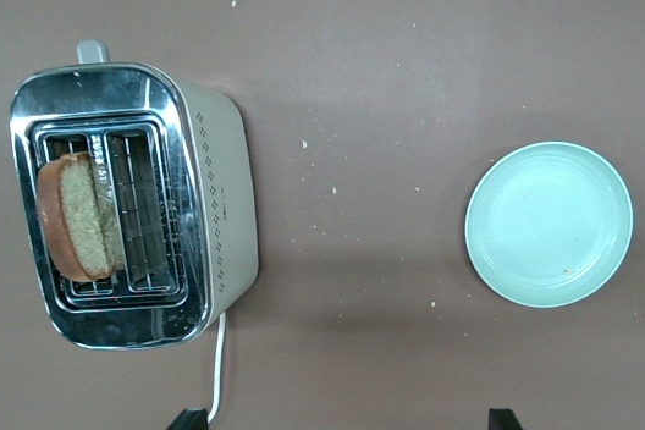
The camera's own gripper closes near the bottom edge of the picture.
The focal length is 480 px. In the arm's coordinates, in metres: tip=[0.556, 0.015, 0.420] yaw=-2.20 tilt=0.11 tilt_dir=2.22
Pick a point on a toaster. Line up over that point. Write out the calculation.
Toaster: pixel (163, 137)
Spot straight below the gripper: (382, 222)
Gap right in the picture ≈ -0.175 m
Gap up in the picture ≈ 0.105 m
Picture right, in the arm's axes = (cos(yaw), sin(yaw)) = (cos(-2.20), sin(-2.20)) = (-0.589, -0.808)
Picture up, in the arm's axes = (-sin(yaw), cos(yaw)) = (0.808, -0.589)
Move = gap right · picture right + gap up · picture up = -0.175 · (-0.589, -0.808) + 0.105 · (0.808, -0.589) = (0.188, 0.080) m
New position = tip + move = (0.556, 0.015) + (0.188, 0.080) = (0.744, 0.095) m
Length of the move = √(0.188² + 0.080²) = 0.204 m
Lined up to begin with (within 0.02 m)? 0.204 ≥ 0.02, so no
